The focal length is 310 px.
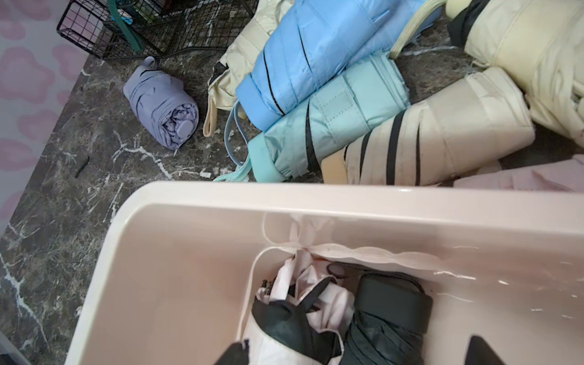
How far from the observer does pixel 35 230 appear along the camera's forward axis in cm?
55.4

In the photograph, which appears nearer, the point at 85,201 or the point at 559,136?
the point at 559,136

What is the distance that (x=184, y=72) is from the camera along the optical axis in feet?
1.56

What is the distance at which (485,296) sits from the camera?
191 millimetres

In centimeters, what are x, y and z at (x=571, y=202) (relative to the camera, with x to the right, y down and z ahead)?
(8.2, 0.5, 7.7)

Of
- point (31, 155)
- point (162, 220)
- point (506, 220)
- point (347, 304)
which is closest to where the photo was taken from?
point (506, 220)

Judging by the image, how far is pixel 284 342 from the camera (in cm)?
19.0

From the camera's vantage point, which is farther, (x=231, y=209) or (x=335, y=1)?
(x=335, y=1)

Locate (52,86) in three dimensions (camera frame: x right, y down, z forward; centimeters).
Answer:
(-44.5, -17.0, 66.4)

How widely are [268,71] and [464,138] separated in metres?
0.18

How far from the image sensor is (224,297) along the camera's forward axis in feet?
0.76

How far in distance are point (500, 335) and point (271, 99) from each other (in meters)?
0.25

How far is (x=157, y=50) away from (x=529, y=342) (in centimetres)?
55.4

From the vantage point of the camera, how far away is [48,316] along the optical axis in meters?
0.46

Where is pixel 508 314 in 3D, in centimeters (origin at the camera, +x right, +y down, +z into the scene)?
(14.4, 8.2, 18.2)

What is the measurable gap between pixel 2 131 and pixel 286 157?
601 mm

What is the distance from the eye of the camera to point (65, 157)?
22.87 inches

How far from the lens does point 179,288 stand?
202 mm

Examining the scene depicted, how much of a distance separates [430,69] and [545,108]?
106mm

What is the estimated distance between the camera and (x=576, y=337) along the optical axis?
160 mm

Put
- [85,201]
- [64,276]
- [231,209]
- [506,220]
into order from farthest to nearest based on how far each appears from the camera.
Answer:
[85,201] > [64,276] > [231,209] > [506,220]

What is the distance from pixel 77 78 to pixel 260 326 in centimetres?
64.8

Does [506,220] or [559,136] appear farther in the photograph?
[559,136]
